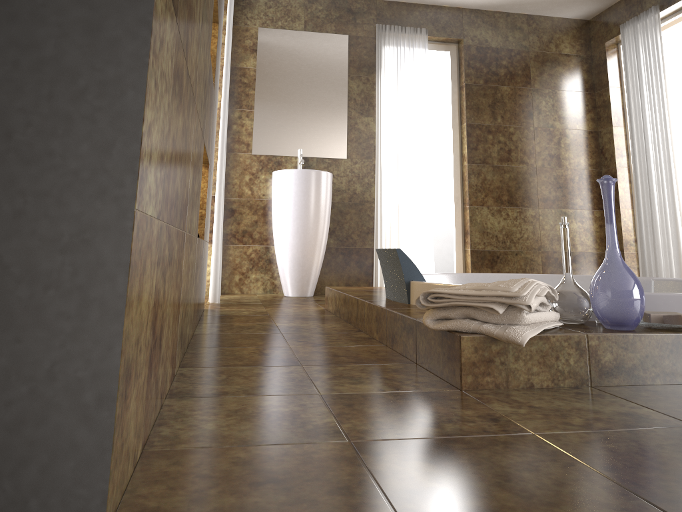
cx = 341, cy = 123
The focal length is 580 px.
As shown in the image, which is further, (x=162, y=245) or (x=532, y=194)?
(x=532, y=194)

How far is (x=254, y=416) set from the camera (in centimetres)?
111

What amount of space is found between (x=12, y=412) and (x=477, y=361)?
1031 millimetres

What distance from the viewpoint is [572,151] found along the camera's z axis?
5119mm

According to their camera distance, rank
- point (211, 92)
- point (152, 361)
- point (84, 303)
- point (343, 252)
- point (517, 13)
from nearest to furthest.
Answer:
point (84, 303) → point (152, 361) → point (211, 92) → point (343, 252) → point (517, 13)

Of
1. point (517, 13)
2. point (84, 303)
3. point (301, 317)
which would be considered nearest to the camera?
point (84, 303)

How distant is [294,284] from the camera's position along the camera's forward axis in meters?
4.10

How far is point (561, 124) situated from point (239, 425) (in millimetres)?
4674

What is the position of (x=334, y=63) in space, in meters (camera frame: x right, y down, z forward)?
(-0.06, -0.51, 4.86)

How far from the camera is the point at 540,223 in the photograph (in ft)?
16.1

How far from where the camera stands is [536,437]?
100 centimetres

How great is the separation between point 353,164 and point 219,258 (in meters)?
1.66

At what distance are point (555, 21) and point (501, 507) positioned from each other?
5186 mm

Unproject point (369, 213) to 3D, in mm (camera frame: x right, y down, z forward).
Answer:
(229, 729, 4657)

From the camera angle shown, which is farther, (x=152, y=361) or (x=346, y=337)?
(x=346, y=337)

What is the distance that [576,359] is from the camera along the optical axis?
4.64 ft

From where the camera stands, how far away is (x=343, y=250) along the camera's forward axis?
14.9 feet

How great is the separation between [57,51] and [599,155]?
5.19m

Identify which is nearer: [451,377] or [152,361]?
[152,361]

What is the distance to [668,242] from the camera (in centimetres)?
424

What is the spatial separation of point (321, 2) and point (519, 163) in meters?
2.21

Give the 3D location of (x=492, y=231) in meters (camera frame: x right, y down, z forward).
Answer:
(1.27, 0.90, 4.82)

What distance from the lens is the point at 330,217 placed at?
459cm
